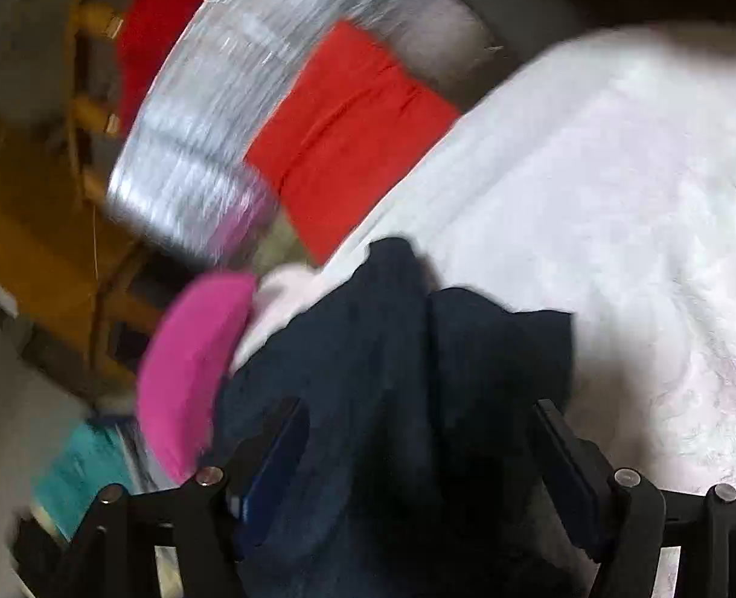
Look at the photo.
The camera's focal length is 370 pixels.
The depth at the point at x=168, y=303 is 38 in.
Between the point at x=257, y=456 and the point at x=255, y=95, the one closer to the camera is the point at x=257, y=456.
The point at x=136, y=68 lies at roughly 26 in from the camera.
The camera is separated from the point at x=561, y=434 by 3 in.
Along the camera's viewing axis, the point at x=422, y=123 is 23 in out.
From where the picture was taken, the point at x=236, y=313 is about 23 in away.
